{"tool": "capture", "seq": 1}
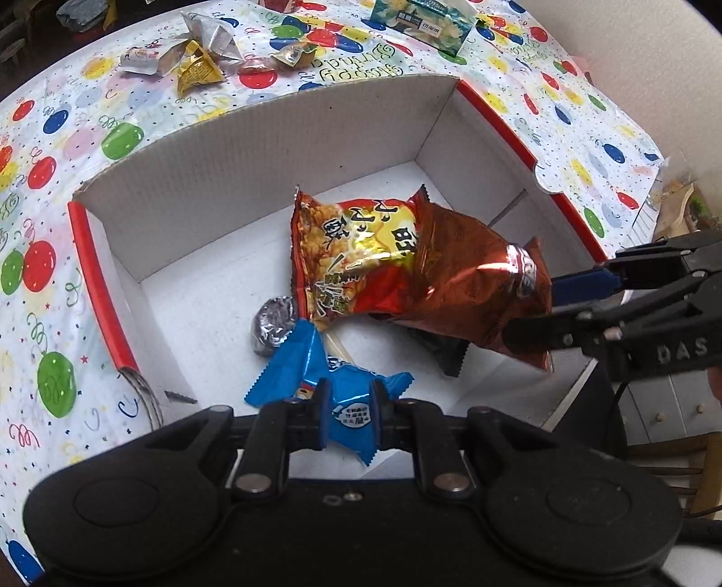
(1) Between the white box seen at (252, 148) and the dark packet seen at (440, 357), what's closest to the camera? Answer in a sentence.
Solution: Of the white box seen at (252, 148) and the dark packet seen at (440, 357), the shallower in depth is the white box.
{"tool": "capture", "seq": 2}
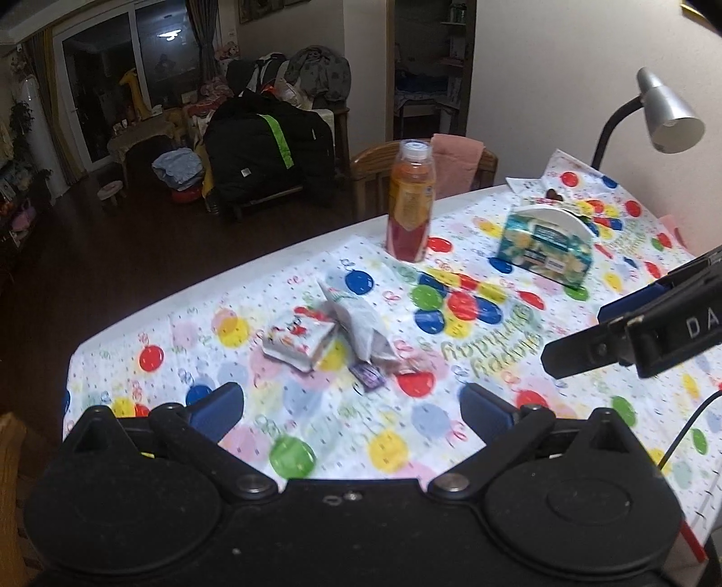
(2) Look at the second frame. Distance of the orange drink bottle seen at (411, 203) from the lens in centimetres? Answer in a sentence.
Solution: The orange drink bottle seen at (411, 203) lies at roughly 45.7 cm from the camera.
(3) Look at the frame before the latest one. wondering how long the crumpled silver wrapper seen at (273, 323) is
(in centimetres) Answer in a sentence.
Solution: At its longest, the crumpled silver wrapper seen at (273, 323) measures roughly 4.2 cm.
